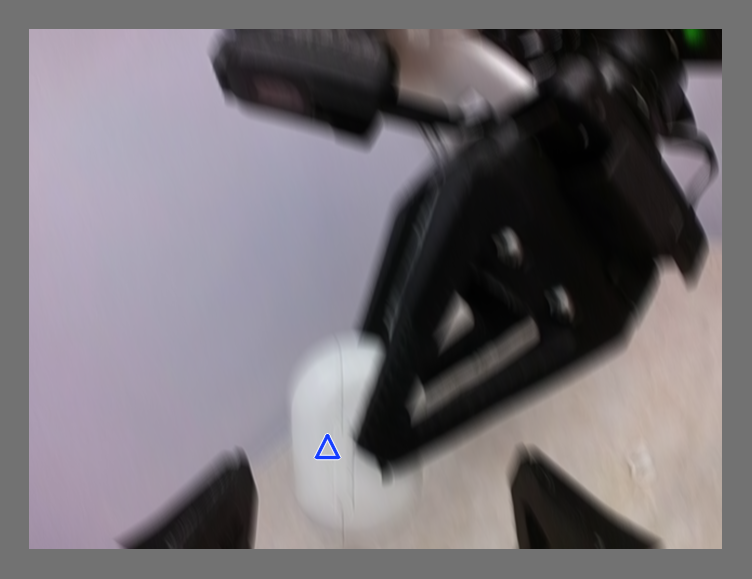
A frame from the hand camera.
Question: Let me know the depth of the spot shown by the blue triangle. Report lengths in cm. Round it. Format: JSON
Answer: {"answer_cm": 10}

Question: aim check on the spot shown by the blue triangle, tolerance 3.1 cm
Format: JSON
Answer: {"answer": true}

